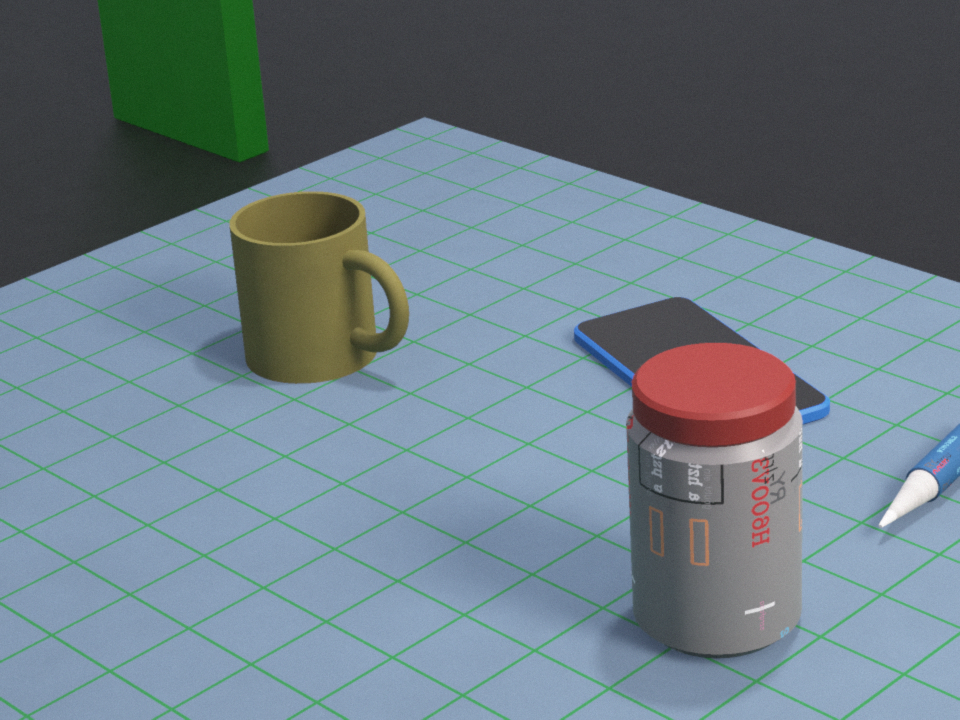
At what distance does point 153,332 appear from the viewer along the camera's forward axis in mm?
1240

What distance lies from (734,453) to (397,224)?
501mm

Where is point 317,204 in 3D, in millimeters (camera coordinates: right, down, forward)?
(-85, -81, 1201)

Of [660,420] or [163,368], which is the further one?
[163,368]

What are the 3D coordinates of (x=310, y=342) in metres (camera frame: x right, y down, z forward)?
(-0.086, -0.009, 1.164)

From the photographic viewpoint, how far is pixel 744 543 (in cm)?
90.2

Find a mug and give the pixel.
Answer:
(311, 288)

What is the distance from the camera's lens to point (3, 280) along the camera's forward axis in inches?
140.09

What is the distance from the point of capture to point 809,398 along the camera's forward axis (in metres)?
1.11

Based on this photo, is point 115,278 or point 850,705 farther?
point 115,278

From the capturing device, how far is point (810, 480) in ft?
3.46

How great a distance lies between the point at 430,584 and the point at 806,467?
19.3 cm

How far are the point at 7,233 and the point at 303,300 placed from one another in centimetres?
266.5

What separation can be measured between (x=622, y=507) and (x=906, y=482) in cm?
12.8

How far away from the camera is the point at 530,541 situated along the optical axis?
1.02m

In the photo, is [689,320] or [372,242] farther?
[372,242]

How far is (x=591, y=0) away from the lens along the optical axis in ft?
15.15

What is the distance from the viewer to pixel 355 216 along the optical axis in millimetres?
1185
